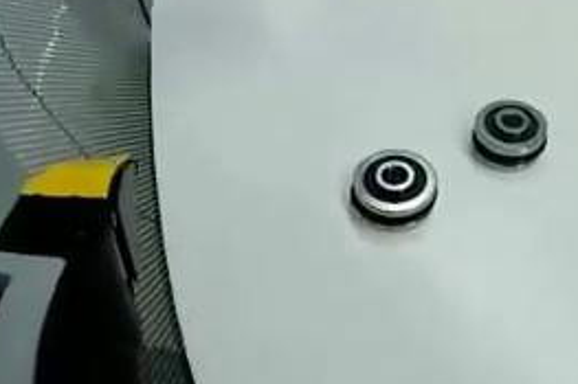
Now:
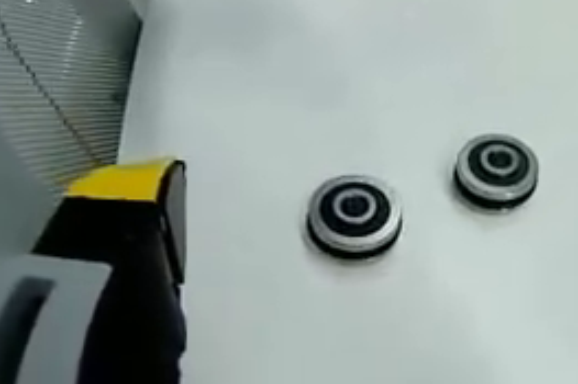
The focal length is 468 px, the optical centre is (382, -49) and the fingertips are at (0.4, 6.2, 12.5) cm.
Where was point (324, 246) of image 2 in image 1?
[368, 214]
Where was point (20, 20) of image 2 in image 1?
[35, 48]
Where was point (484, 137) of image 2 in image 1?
[496, 103]
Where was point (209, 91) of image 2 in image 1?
[207, 89]
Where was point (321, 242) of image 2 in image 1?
[366, 210]
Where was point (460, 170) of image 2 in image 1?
[478, 133]
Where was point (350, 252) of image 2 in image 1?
[393, 218]
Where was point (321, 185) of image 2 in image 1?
[363, 160]
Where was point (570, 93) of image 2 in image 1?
[563, 60]
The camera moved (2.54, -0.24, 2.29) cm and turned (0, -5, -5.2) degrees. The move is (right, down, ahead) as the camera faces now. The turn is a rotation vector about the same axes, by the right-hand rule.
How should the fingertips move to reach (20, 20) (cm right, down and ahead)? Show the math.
Match in image 1: (35, 48)
Lens distortion: too large to triangulate
Depth: about 21.4 cm
Right of the camera: about -21.4 cm
Down from the camera: about 4.1 cm
Offset = (right, down, depth) - fingertips = (-21.4, 4.1, 21.4) - (0.4, 6.2, 12.5) = (-21.8, -2.1, 8.9) cm
Between the fingers? no
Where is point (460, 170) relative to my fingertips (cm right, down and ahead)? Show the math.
Match in image 1: (478, 133)
Lens distortion: significant, but it mostly cancels in the depth
Without the rotation = (478, 133) rotated by (0, 5, 5.2) degrees = (504, 147)
Parallax in x = 504 - 460 = 44 px
Pixels from centre = 504 - 382 = 122 px
Depth = (focal length * move right - pixels from centre * move ahead) / parallax = (468 * 2.54 - 122 * 2.29) / 44 = (1188.72 - 279.38) / 44 = 909.34 / 44 = 20.7 cm
Right of the camera: about 3.8 cm
Down from the camera: about 10.6 cm
Offset = (right, down, depth) - fingertips = (3.8, 10.6, 20.7) - (0.4, 6.2, 12.5) = (3.4, 4.4, 8.2) cm
Between the fingers? no
